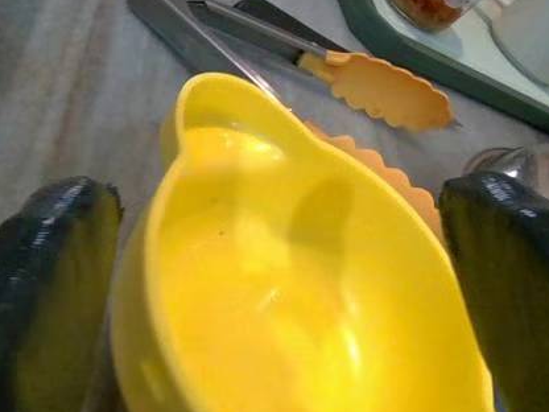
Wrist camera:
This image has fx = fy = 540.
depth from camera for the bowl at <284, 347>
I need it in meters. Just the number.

0.177

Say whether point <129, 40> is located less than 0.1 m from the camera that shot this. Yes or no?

No.

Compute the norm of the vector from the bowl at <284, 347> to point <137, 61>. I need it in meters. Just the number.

0.135

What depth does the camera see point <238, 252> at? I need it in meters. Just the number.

0.181

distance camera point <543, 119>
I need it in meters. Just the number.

0.449

